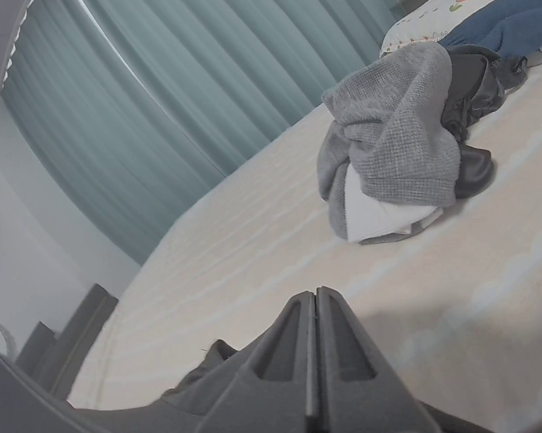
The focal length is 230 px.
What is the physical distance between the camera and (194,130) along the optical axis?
1.49m

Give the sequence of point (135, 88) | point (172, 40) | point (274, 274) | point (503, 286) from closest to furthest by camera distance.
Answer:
point (503, 286), point (274, 274), point (172, 40), point (135, 88)

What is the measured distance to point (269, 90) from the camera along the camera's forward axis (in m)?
1.28

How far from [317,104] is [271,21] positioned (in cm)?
58.8

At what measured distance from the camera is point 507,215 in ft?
0.40

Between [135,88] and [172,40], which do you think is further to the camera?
[135,88]

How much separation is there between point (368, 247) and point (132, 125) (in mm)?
1852

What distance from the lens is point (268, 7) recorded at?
0.99 meters

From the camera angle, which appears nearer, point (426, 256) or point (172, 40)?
point (426, 256)

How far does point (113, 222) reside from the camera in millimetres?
2080

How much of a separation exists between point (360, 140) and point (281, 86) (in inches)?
49.78

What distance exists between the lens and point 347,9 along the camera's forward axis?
3.094 ft

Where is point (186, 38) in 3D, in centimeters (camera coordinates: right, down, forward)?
(-57.7, -106.9, 114.4)

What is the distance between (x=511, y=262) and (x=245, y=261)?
14.38 inches

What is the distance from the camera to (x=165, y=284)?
0.66m

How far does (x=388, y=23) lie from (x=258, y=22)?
2.664 ft

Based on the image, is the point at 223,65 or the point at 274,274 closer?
the point at 274,274

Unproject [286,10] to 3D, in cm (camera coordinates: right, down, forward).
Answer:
(4.8, -117.1, 99.4)

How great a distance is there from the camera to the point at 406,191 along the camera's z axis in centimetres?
16.1

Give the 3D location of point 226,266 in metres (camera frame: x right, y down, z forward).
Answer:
(-0.087, 0.097, 0.450)

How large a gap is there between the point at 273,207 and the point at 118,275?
2449 mm

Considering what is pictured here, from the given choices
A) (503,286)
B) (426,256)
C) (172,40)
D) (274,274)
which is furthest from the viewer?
(172,40)

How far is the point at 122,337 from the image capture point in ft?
2.04
